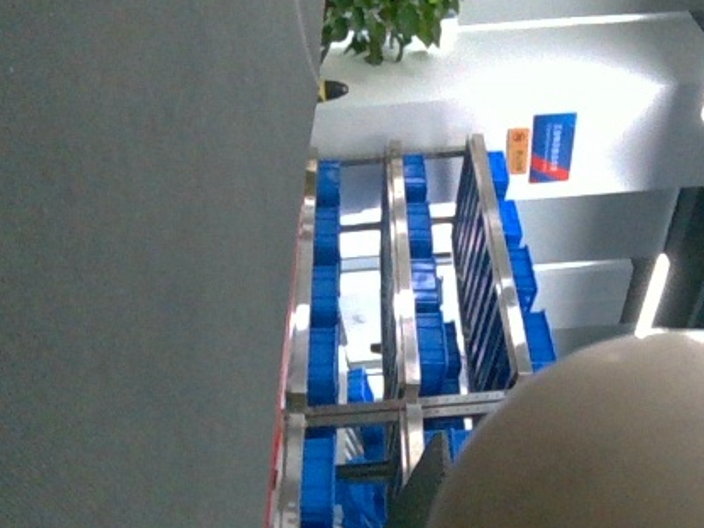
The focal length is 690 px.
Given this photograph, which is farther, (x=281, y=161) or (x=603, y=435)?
(x=281, y=161)

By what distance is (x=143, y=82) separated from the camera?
46.5 centimetres

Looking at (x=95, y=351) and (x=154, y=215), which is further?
(x=154, y=215)

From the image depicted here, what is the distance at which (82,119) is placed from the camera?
0.375 m

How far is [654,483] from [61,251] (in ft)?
1.056

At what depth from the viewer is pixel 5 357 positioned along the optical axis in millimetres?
287

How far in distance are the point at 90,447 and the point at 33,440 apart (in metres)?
0.050

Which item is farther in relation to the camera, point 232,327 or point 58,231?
point 232,327

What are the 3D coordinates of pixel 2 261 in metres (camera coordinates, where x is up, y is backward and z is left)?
(0.001, -0.292, 0.139)

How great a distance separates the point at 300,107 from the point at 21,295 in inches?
32.26

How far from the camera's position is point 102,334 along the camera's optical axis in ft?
1.214

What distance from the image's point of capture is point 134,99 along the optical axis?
44.8 cm

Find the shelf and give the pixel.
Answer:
(398, 366)

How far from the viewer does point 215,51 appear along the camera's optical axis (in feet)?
2.120

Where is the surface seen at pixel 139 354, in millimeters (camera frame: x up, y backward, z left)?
(-53, -413, 123)

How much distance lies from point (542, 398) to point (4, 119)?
0.290 metres

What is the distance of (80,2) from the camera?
38.8cm

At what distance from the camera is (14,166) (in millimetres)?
308
